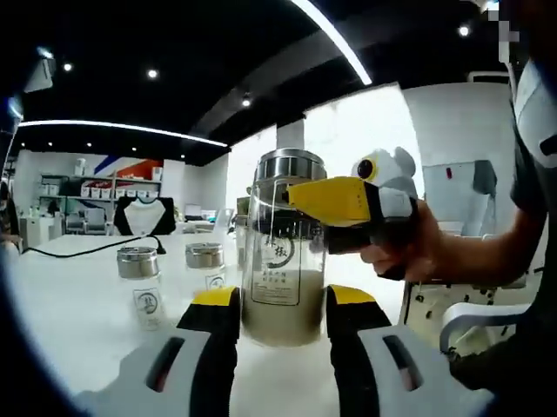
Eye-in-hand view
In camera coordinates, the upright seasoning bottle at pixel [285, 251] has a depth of 9.5 centimetres.
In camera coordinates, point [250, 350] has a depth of 12.6 centimetres.
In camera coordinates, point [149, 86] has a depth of 192.1 centimetres.
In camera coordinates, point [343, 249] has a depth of 16.2 centimetres.
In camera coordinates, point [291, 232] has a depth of 9.7 centimetres.
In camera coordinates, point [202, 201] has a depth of 519.0 centimetres.
